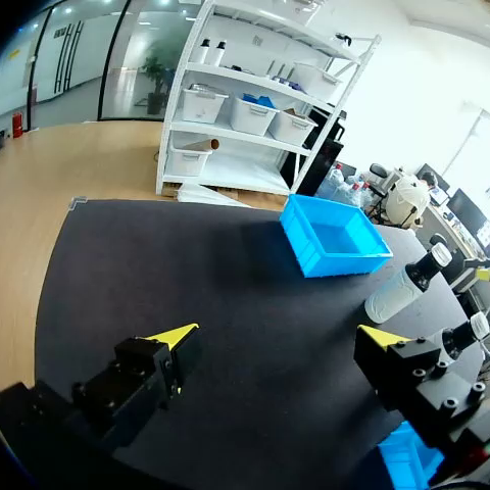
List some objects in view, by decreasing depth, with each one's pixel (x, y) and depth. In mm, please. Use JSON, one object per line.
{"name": "white bottle", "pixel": [334, 178], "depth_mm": 2014}
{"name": "white metal shelf", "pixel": [221, 169], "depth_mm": 1638}
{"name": "white storage basket", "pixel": [286, 127], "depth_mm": 1342}
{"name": "white storage basket", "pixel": [185, 162], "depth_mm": 1324}
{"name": "cardboard tube", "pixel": [210, 144], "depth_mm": 1302}
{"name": "white metal shelf", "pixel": [222, 129], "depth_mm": 1209}
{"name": "white storage basket", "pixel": [246, 116], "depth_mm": 1202}
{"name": "white storage basket", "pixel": [319, 84], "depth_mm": 1144}
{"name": "white metal shelf", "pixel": [258, 81], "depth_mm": 1053}
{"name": "blue plastic bin", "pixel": [326, 237], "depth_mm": 509}
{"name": "white bottle", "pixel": [411, 281], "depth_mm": 318}

